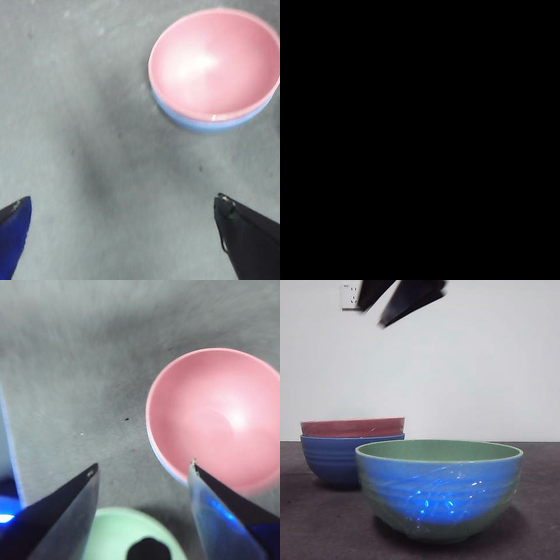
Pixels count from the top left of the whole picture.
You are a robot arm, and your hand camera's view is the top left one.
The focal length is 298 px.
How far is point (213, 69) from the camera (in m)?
0.430
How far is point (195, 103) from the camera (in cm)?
42.3
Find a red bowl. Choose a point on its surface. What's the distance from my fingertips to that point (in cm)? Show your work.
Where the fingertips would meet: at (123, 204), depth ≈ 13.3 cm
Red bowl: at (217, 61), depth ≈ 42.6 cm
Ahead = object depth - fingertip depth = 42.6 - 13.3 = 29.3 cm
Right of the fingertips ≈ 13.3 cm
Down from the fingertips ≈ -14.5 cm
Distance = √(ahead² + right² + down²) = √(29.3² + 13.3² + (-14.5)²) = 35.3 cm
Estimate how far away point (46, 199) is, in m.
0.422
